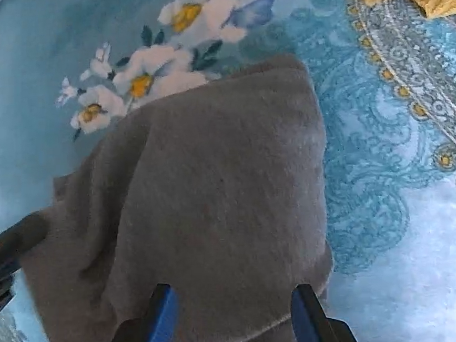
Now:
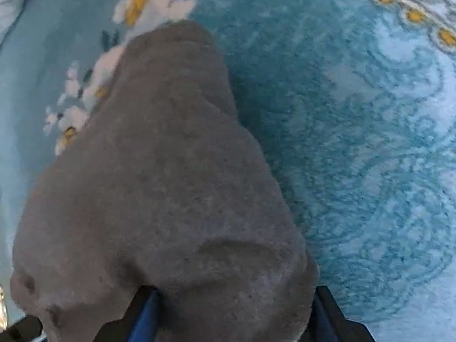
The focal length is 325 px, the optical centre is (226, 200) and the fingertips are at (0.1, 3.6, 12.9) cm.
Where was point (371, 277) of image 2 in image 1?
[352, 245]
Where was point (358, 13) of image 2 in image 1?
[368, 81]
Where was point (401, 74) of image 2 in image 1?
[386, 127]
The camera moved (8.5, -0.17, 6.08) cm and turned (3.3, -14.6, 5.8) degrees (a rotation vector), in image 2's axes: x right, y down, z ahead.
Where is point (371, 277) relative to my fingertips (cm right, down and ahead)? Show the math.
Match in image 1: (352, 245)
Lens distortion: significant, but it mostly cancels in the depth
Without the rotation = (352, 245) rotated by (-3.3, 14.6, -5.8) degrees = (468, 253)
Parallax in x = 468 - 371 = 97 px
Pixels from centre = 468 - 226 = 242 px
Depth = (focal length * move right - pixels from centre * move ahead) / parallax = (325 * 8.5 - 242 * 6.08) / 97 = (2762.5 - 1471.36) / 97 = 1291.14 / 97 = 13.3 cm
Right of the camera ≈ 6.5 cm
Down from the camera ≈ 3.5 cm
Offset = (right, down, depth) - fingertips = (6.5, 3.5, 13.3) - (0.1, 3.6, 12.9) = (6.4, -0.1, 0.4) cm
Between the fingers? no
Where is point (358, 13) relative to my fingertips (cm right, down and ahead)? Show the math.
Match in image 1: (368, 81)
Lens distortion: significant, but it mostly cancels in the depth
Without the rotation = (368, 81) rotated by (-3.3, 14.6, -5.8) degrees = (462, 65)
Parallax in x = 462 - 358 = 104 px
Pixels from centre = 462 - 226 = 236 px
Depth = (focal length * move right - pixels from centre * move ahead) / parallax = (325 * 8.5 - 236 * 6.08) / 104 = (2762.5 - 1434.88) / 104 = 1327.62 / 104 = 12.8 cm
Right of the camera ≈ 6.4 cm
Down from the camera ≈ -9.0 cm
Offset = (right, down, depth) - fingertips = (6.4, -9.0, 12.8) - (0.1, 3.6, 12.9) = (6.3, -12.6, -0.1) cm
Between the fingers? no
